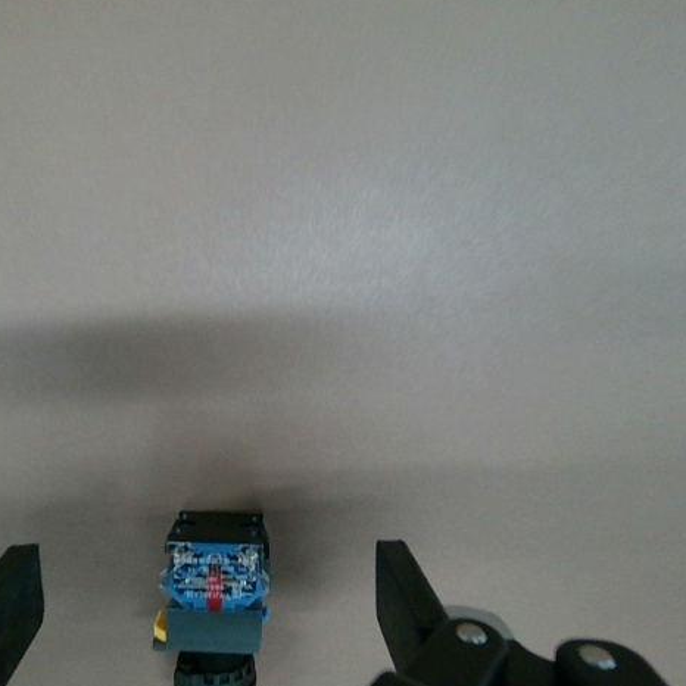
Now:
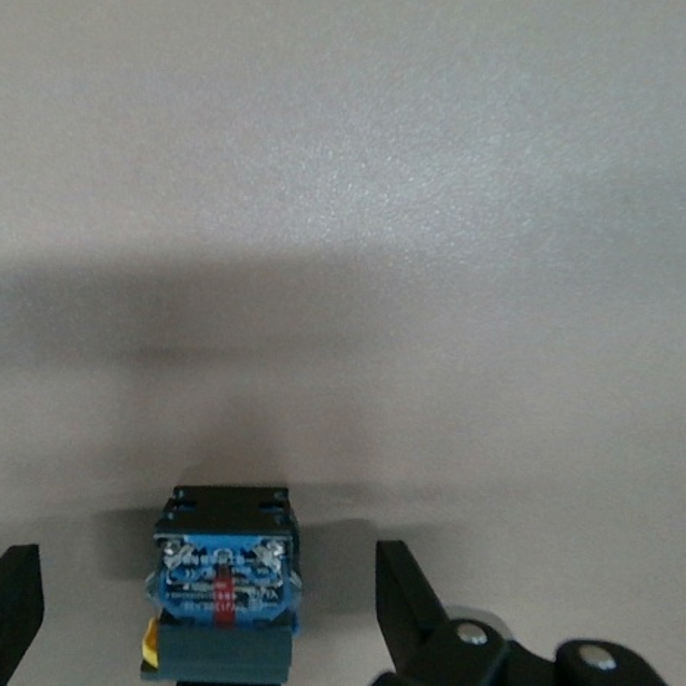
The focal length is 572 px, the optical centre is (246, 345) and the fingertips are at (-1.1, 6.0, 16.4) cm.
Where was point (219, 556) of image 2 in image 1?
[212, 558]
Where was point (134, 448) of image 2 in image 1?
[151, 468]
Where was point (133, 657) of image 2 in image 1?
[148, 632]
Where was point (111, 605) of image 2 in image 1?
[134, 591]
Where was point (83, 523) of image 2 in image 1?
[112, 526]
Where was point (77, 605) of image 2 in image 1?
[109, 591]
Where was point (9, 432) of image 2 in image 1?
[47, 457]
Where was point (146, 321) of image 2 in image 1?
[152, 370]
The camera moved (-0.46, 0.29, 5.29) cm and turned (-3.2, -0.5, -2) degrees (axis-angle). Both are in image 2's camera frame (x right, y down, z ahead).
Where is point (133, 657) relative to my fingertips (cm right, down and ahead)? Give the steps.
In image 1: (148, 632)
Lens distortion: small
Without the rotation = (148, 632) rotated by (3.2, 0.5, 2) degrees = (146, 589)
Parallax in y = 589 - 657 = -68 px
Pixels from centre = 589 - 345 = 244 px
Depth = (focal length * move down - pixels from centre * move ahead) / parallax = (572 * 0.29 - 244 * 5.29) / (-68) = (165.88 - 1290.76) / (-68) = -1124.88 / (-68) = 16.5 cm
Right of the camera = (x - centre x) * depth / focal length = (133 - 246) * 16.5 / 572 = -3.3 cm
Down from the camera = (y - centre y) * depth / focal length = (657 - 345) * 16.5 / 572 = 9.0 cm
From the fingertips = (right, down, depth) - fingertips = (-3.3, 9.0, 16.5) - (-1.1, 6.0, 16.4) = (-2.2, 3.0, 0.1) cm
Between the fingers? no
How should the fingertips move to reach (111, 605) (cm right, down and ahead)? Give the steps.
In image 1: (134, 591)
Lens distortion: small
Without the rotation = (134, 591) rotated by (3.2, 0.5, 2) degrees = (134, 550)
Parallax in y = 550 - 605 = -55 px
Pixels from centre = 550 - 345 = 205 px
Depth = (focal length * move down - pixels from centre * move ahead) / parallax = (572 * 0.29 - 205 * 5.29) / (-55) = (165.88 - 1084.45) / (-55) = -918.57 / (-55) = 16.7 cm
Right of the camera = (x - centre x) * depth / focal length = (111 - 246) * 16.7 / 572 = -3.9 cm
Down from the camera = (y - centre y) * depth / focal length = (605 - 345) * 16.7 / 572 = 7.6 cm
From the fingertips = (right, down, depth) - fingertips = (-3.9, 7.6, 16.7) - (-1.1, 6.0, 16.4) = (-2.8, 1.6, 0.3) cm
Between the fingers? maybe
